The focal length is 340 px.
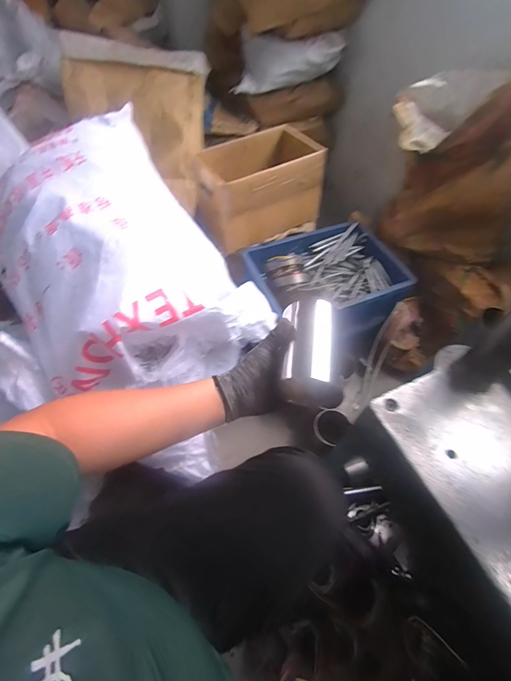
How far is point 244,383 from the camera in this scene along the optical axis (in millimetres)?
476

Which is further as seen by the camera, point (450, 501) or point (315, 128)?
point (315, 128)

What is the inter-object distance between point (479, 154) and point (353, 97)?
795mm

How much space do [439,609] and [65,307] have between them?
3.039 ft

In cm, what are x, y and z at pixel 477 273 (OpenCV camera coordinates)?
(63.2, -19.0, 96.3)

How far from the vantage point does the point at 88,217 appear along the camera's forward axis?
2.084ft

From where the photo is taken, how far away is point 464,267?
0.99m

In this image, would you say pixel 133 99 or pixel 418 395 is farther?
pixel 133 99

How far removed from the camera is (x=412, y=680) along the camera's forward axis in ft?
2.03

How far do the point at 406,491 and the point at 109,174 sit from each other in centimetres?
96.1

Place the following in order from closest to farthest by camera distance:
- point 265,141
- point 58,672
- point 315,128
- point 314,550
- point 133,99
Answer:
point 58,672 → point 314,550 → point 265,141 → point 133,99 → point 315,128

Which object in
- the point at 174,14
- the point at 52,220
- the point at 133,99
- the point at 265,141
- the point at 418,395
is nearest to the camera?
the point at 418,395

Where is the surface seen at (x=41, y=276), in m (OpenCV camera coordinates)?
(-0.401, -0.120, 0.634)

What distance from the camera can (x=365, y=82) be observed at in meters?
1.33

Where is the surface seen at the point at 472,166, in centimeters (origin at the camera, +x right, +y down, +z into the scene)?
(54.3, -43.5, 84.7)

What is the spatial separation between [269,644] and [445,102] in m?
1.37

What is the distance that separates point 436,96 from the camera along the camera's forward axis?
0.93 metres

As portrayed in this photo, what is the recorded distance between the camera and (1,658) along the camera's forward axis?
0.17 m

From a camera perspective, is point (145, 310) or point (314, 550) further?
point (145, 310)

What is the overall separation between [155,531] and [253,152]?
36.40 inches

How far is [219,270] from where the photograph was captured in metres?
0.79

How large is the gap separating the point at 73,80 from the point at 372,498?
172.1cm

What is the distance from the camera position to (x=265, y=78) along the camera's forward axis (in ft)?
4.01
